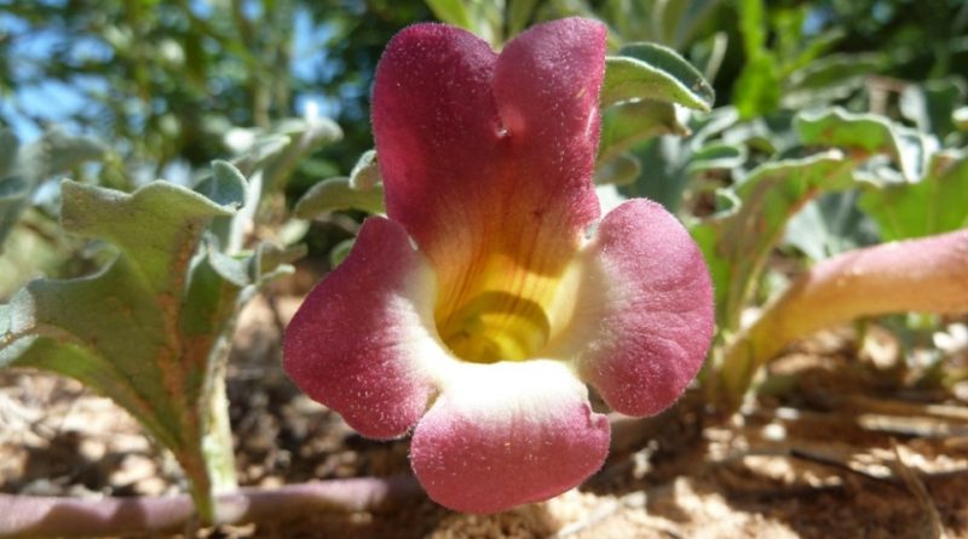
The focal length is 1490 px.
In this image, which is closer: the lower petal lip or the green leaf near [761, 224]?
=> In the depth comparison of the lower petal lip and the green leaf near [761, 224], the closer one is the lower petal lip.
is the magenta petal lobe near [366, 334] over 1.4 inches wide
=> Nope
